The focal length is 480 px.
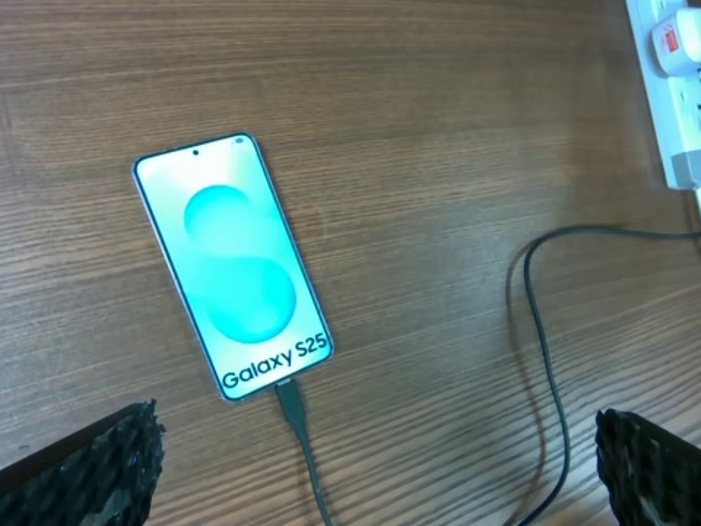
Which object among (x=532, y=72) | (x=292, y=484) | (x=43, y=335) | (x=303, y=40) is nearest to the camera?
(x=43, y=335)

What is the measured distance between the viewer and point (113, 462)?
83 millimetres

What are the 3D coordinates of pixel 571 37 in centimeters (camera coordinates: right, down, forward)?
(19.1, -19.5, 39.3)

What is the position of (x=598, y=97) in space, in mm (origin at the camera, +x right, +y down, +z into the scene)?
(217, -146, 397)

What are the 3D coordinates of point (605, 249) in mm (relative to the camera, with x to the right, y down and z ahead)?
(216, -12, 384)

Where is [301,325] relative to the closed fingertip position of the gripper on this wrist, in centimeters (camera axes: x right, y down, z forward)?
(-3.6, 0.3, 19.2)

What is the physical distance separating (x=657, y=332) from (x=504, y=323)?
0.548 feet

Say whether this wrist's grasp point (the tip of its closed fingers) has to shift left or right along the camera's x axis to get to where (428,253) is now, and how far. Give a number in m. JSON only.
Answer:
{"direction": "right", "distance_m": 0.048}

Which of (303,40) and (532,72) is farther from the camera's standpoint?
(532,72)

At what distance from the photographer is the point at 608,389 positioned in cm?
37.1

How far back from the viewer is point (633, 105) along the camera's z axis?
0.411m

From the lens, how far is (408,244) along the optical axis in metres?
0.323

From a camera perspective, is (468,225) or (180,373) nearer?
(180,373)

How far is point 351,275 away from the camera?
1.012ft

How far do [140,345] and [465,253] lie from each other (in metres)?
0.215

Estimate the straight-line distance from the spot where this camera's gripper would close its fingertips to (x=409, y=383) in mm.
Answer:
227

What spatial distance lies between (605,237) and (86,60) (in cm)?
38.9

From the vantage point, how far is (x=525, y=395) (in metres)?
0.344

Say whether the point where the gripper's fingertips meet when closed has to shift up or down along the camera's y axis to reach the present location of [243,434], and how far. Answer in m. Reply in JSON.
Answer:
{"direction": "down", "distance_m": 0.065}

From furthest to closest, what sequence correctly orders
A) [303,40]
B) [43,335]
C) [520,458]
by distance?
1. [520,458]
2. [303,40]
3. [43,335]

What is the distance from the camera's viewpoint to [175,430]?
0.877 ft

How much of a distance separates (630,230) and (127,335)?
393 mm

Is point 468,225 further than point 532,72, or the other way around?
point 532,72

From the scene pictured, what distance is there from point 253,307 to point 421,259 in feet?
0.388

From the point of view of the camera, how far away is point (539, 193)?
365 mm

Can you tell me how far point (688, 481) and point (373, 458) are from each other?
25.4 centimetres

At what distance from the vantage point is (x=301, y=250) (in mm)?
300
